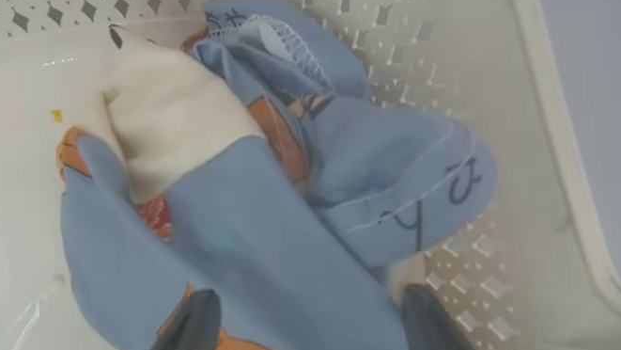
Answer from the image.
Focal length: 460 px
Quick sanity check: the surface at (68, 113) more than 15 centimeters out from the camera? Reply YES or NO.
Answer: YES
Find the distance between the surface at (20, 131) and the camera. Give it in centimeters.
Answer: 18.5 centimeters
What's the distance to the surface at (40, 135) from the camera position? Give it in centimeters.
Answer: 18.7 centimeters
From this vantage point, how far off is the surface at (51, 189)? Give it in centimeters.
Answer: 18.9 centimeters
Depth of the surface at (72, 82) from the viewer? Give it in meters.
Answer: 0.187 meters
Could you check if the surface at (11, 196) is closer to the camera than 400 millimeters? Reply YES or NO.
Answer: YES
